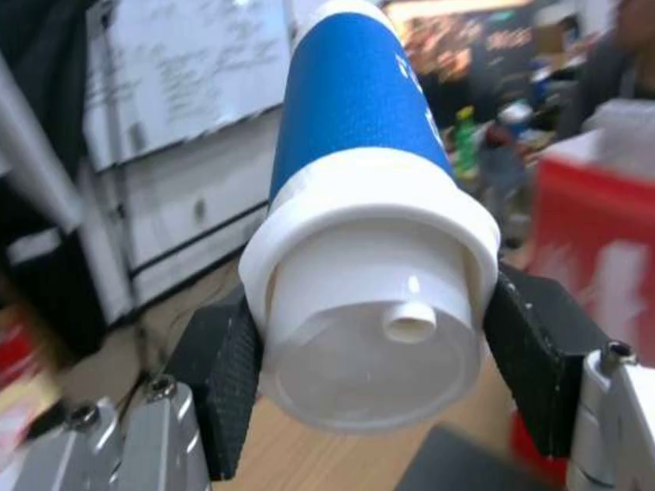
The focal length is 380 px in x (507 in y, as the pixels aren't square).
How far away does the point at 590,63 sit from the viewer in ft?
3.659

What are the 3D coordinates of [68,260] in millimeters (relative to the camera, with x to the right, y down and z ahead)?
(-1451, 65, 2131)

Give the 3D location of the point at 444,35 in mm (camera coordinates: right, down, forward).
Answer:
(415, -557, 1329)

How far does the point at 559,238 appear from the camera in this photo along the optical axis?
352mm

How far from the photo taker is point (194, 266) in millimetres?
2687

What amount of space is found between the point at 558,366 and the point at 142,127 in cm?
238.8

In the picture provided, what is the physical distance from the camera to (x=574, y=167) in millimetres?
324

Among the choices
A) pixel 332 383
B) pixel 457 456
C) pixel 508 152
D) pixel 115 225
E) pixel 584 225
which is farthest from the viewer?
pixel 115 225

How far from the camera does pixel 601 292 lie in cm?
32.2

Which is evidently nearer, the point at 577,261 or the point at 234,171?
the point at 577,261

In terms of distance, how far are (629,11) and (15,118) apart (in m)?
1.348

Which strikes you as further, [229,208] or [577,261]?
[229,208]

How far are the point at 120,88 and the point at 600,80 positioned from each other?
7.023 ft

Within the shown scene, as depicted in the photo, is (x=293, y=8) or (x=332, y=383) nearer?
(x=332, y=383)

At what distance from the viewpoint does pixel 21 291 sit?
201.6cm

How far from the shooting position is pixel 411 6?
1.292m

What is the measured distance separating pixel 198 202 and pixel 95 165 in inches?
27.54

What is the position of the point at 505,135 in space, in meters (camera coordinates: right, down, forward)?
(0.642, -0.297, 1.342)

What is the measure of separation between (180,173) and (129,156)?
1.306ft

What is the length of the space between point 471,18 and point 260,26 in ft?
5.182

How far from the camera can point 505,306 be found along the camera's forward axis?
0.101 meters

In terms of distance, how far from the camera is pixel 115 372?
208.3 cm

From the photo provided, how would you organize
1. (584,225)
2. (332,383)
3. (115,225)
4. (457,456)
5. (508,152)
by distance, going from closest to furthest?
(332,383), (584,225), (457,456), (508,152), (115,225)
